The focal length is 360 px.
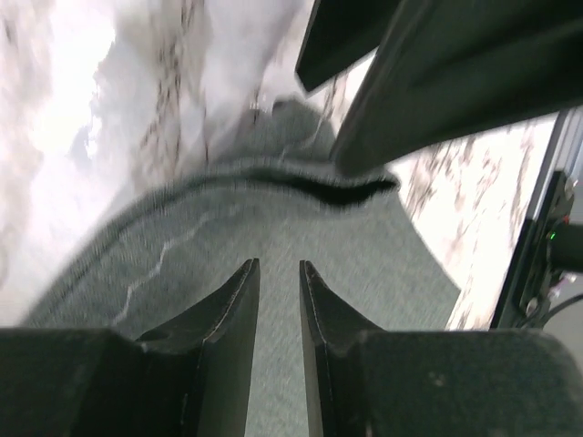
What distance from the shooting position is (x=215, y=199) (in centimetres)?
17.5

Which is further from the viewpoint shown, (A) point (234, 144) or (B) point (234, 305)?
(A) point (234, 144)

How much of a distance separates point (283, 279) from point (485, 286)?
10.48 inches

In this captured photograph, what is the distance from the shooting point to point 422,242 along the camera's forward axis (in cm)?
25.8

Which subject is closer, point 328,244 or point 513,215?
point 328,244

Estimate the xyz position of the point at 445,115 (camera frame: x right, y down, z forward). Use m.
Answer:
(0.044, -0.031, 0.103)

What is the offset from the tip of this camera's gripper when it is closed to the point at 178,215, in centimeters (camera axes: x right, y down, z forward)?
(-4.7, -2.2, 1.6)

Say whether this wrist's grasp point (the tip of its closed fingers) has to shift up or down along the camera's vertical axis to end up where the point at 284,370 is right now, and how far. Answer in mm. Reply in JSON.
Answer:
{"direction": "down", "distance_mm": 67}

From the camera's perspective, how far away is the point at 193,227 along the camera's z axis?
171 mm

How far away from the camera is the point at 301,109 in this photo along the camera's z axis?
0.204 meters

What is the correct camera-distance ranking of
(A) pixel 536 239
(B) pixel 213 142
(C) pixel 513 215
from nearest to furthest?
(B) pixel 213 142 → (C) pixel 513 215 → (A) pixel 536 239

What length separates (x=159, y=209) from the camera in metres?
0.160

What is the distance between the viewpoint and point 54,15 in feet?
0.430

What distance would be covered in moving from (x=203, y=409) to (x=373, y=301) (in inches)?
7.91

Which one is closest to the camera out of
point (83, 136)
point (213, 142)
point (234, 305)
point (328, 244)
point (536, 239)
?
point (234, 305)

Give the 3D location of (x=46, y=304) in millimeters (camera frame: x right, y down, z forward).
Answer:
(-95, 31, 135)

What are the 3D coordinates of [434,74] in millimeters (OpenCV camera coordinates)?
(37, -39, 93)

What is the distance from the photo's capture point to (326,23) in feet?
0.470

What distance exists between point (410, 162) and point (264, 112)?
0.134m

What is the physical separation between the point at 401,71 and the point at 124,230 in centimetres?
12.4

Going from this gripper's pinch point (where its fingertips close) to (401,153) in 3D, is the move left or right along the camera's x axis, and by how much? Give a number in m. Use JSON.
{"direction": "right", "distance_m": 0.040}

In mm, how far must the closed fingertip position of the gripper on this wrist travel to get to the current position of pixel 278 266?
54

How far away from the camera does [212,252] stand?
17.8 centimetres

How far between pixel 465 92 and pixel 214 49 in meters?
0.121

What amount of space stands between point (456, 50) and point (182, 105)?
0.388 ft

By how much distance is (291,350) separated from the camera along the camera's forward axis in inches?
8.25
